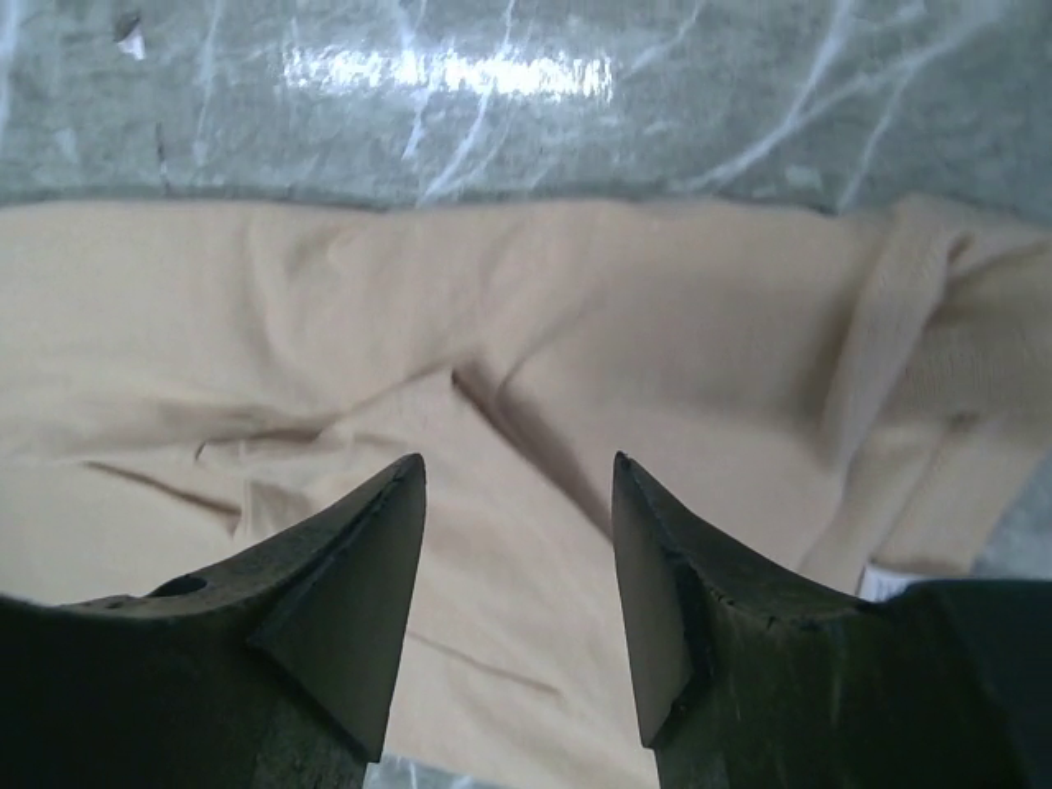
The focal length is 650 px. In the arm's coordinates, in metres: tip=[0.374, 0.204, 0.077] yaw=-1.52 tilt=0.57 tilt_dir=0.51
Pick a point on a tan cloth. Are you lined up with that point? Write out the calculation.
Tan cloth: pixel (834, 382)
Spot straight below the gripper: (575, 385)
Error right in the image ≈ 0.074 m
Error up in the image ≈ 0.008 m
Image right, in the arm's axes = (cos(yaw), sin(yaw)) = (cos(-1.52), sin(-1.52)) = (0.051, -0.999)
Image up, in the arm's axes = (-sin(yaw), cos(yaw)) = (0.999, 0.051)
Move = error right × image right + error up × image up = 0.074 × (0.051, -0.999) + 0.008 × (0.999, 0.051) = (0.012, -0.074) m
Goal = tip + move = (0.374, 0.204) + (0.012, -0.074) = (0.386, 0.130) m
Distance to move = √(0.012² + (-0.074)²) = 0.075 m
Lined up (within 0.02 m)? 0.075 ≥ 0.02, so no
